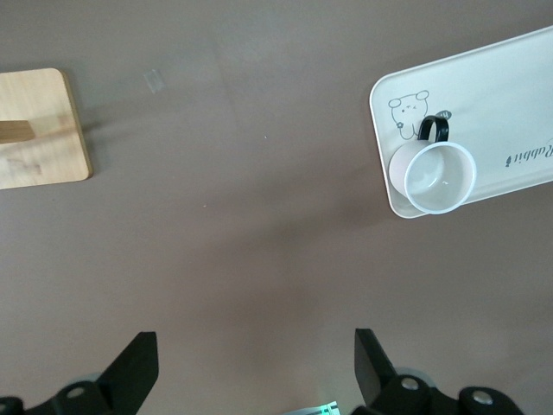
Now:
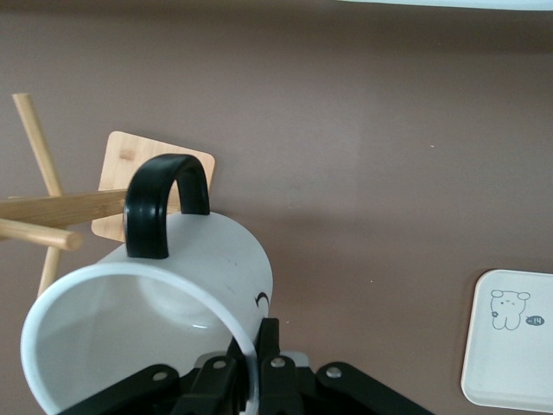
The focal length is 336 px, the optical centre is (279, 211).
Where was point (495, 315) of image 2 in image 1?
[400, 125]
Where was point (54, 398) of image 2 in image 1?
moved
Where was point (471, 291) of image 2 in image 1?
[368, 110]
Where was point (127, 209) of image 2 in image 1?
moved
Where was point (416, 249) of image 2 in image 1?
[297, 86]
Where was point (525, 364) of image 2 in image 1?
[445, 163]
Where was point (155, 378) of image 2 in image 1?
on the gripper
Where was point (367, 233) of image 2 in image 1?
[242, 89]
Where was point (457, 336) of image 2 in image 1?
[370, 160]
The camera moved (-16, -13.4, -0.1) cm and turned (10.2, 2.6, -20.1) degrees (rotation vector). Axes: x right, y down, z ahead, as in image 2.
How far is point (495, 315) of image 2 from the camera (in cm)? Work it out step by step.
In image 1: (400, 125)
Lens distortion: small
Without the rotation = (400, 125) rotated by (-10.2, -2.6, 20.1) degrees = (392, 228)
Disparity in x = 392 - 495 = -103 px
Pixels from centre = 392 - 279 = 113 px
Depth = (focal length × move right - pixels from centre × move ahead) / disparity = (336 × (-16) - 113 × (-0.1)) / (-103) = (-5376 - (-11.3)) / (-103) = -5364.7 / (-103) = 52.1 cm
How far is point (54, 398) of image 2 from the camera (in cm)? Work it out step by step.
In image 1: it moved, so can't triangulate
Estimated depth ≈ 13.7 cm
